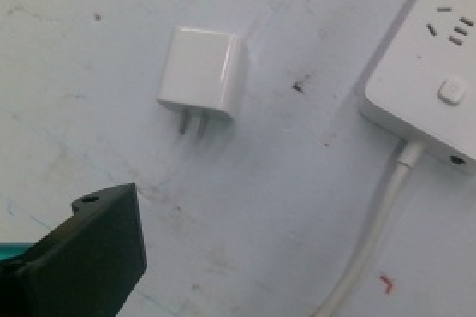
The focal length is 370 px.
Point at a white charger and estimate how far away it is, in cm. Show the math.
Location: (202, 86)
Edge pixels: (196, 114), (212, 32)
Apparent size = √((212 − 196)² + (114 − 32)²) = 84 px
True size ≈ 5.0 cm
Distance from the camera = focal length × true size / apparent size = 370 × 5.0 / 84 = 22.0 cm
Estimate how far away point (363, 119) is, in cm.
23.6
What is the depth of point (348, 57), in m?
0.242
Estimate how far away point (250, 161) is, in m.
0.241
